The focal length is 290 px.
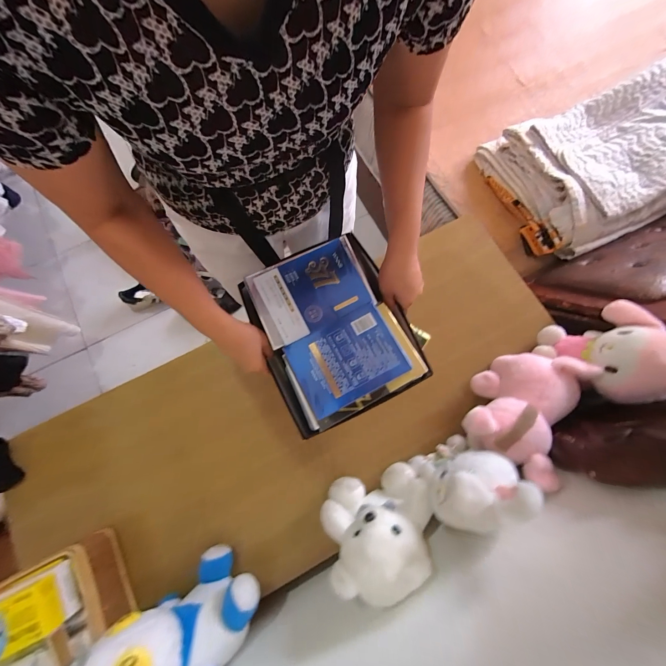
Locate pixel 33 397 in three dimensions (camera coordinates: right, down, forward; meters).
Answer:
(-1.059, 0.226, 1.023)

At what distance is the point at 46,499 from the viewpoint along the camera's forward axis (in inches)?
23.01

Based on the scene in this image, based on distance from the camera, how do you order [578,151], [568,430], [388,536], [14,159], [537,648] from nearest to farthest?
[14,159] < [537,648] < [388,536] < [568,430] < [578,151]

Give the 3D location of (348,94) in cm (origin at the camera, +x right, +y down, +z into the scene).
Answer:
(1.3, -20.6, 24.9)

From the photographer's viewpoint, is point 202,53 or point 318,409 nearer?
point 202,53

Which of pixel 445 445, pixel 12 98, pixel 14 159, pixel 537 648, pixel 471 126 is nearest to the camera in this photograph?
pixel 12 98

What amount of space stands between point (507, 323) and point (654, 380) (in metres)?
0.257

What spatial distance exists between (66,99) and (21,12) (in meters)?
0.051

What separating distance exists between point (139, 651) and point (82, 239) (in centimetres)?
164.3

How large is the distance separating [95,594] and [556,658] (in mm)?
653

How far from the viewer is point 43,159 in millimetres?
229

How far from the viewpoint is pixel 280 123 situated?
0.815 ft

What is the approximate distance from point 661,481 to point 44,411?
158.3cm

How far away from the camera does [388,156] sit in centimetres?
41.4

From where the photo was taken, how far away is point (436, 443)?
1.930 ft

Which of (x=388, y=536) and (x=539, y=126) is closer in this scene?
(x=388, y=536)

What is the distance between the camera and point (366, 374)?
418 mm

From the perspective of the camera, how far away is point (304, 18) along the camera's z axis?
0.192 meters

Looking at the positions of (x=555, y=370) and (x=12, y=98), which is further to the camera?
(x=555, y=370)

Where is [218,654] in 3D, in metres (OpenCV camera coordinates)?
(-0.174, 0.489, 0.441)

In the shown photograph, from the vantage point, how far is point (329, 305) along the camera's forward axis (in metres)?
0.454

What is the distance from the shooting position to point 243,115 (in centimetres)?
23.2

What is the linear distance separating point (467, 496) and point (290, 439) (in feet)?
1.142
